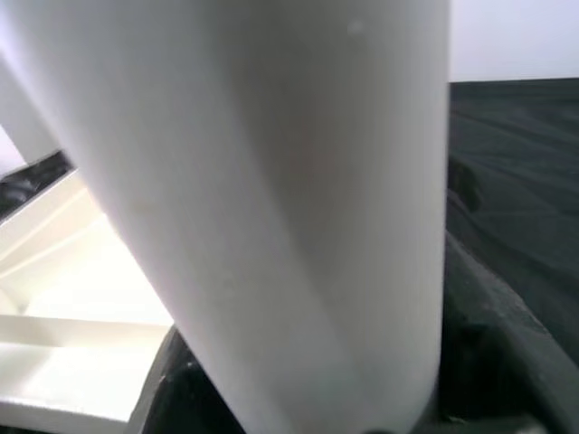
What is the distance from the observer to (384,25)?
0.041 meters

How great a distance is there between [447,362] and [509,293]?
17mm

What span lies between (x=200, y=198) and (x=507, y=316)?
2.06 inches

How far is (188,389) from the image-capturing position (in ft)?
0.201

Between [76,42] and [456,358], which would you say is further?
[456,358]

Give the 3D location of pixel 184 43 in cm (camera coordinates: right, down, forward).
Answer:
(-1.1, -1.7, 3.8)

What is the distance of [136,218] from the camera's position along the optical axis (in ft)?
0.164

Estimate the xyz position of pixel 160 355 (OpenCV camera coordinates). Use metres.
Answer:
(-0.024, 0.026, 0.067)

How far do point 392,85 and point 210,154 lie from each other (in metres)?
0.023

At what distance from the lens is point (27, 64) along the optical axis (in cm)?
4.1

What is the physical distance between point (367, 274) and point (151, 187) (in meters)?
0.032

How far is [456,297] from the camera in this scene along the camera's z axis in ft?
0.200

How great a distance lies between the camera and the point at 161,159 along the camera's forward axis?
44mm

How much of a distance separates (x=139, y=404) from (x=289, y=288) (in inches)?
1.33

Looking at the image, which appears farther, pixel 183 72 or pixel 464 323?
pixel 464 323

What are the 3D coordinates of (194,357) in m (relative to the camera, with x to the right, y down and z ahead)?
(-0.016, 0.025, 0.062)

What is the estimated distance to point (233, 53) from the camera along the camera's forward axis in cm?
3.8

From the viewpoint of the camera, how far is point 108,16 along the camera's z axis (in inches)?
1.46

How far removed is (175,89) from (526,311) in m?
0.064

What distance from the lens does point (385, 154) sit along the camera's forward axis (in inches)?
1.86
